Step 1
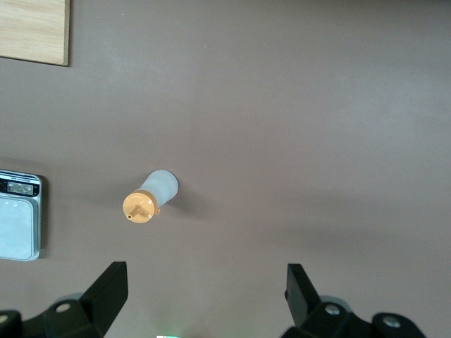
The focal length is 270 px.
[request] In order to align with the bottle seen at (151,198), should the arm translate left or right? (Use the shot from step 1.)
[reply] Left!
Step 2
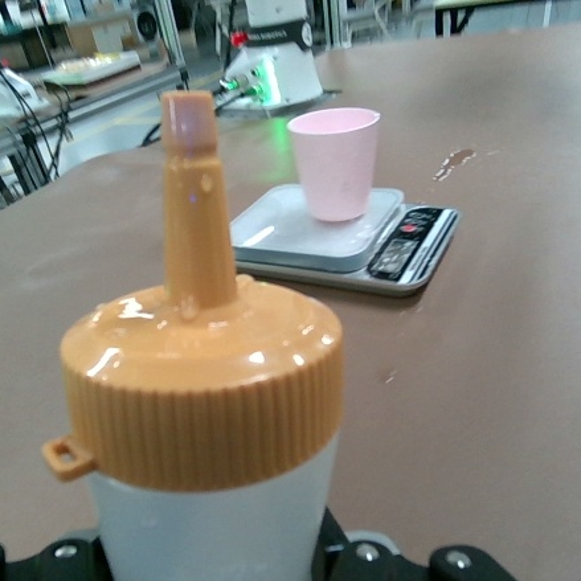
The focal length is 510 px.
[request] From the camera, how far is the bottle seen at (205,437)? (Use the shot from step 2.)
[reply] It's about 8.0 cm away.
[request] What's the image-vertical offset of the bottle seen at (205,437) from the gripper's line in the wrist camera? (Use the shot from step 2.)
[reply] The bottle seen at (205,437) is 5.1 cm up.
